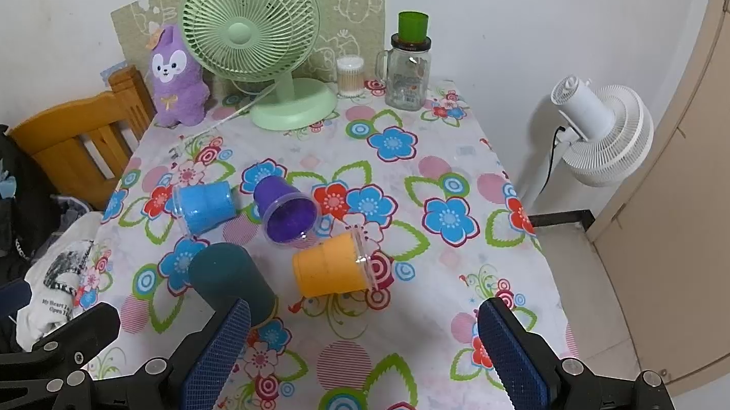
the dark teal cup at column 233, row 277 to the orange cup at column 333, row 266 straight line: 103mm
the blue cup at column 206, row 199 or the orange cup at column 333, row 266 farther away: the blue cup
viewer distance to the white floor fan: 565mm
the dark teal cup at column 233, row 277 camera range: 261mm
